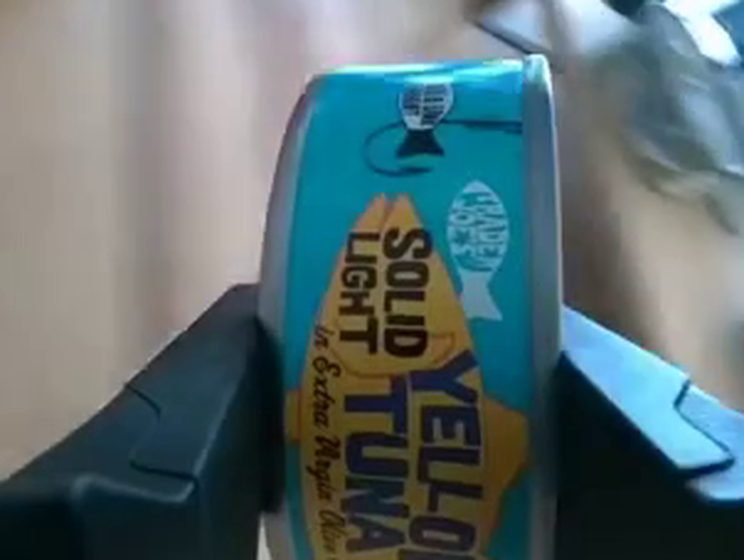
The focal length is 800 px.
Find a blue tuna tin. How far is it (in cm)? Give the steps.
Position in the image: (417, 383)
Edge pixels: (272, 342), (555, 342)
Size in pixels = 555 - 272 = 283 px
Real size ≈ 2.9 cm
Depth = focal length · real size / size in pixels = 800 · 2.9 / 283 = 8.2 cm
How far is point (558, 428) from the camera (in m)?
0.08
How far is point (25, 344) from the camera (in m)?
0.17
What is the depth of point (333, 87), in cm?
9.7
